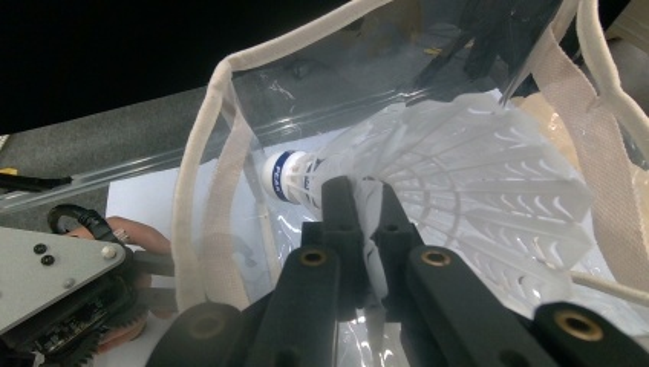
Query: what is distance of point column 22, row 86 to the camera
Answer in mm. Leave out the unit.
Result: 1075
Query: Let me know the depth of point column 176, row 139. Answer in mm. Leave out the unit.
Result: 1313
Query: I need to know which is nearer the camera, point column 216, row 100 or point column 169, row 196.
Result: point column 216, row 100
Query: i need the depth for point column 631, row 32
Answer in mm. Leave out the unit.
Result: 1247
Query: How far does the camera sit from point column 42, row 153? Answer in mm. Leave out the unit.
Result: 1317
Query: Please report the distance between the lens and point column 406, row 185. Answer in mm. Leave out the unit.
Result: 151
